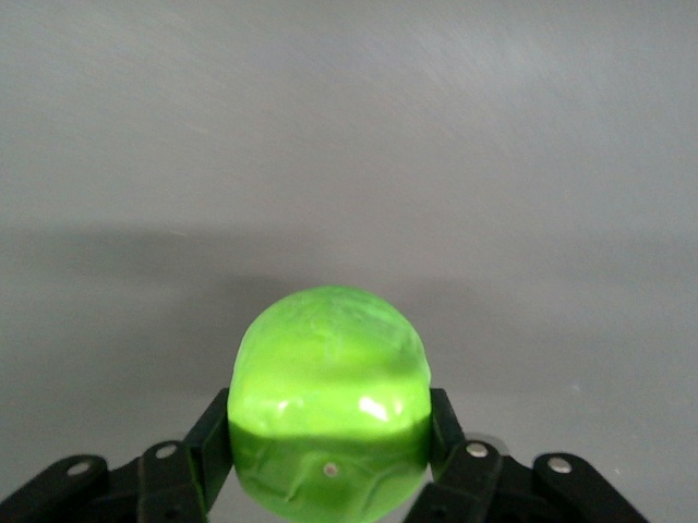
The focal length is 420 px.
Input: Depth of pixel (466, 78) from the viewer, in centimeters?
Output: 24.0cm
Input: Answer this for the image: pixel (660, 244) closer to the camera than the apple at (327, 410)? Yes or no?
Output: no
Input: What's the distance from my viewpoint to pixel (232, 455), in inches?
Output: 5.2in
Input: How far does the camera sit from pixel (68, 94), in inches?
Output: 9.0in
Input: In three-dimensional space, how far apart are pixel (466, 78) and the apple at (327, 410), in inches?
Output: 8.1in
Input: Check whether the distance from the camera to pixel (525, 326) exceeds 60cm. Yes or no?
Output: no
